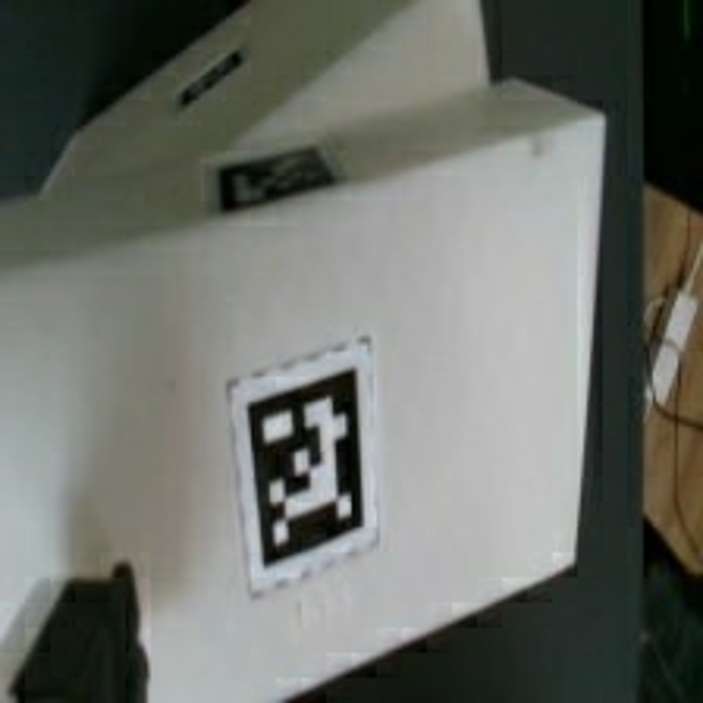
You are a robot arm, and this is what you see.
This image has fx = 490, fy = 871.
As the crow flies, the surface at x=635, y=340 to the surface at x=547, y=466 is two hundred seventy-nine millimetres.
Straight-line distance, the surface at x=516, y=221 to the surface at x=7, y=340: eighty-two millimetres.
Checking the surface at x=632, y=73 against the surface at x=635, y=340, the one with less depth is the surface at x=632, y=73.
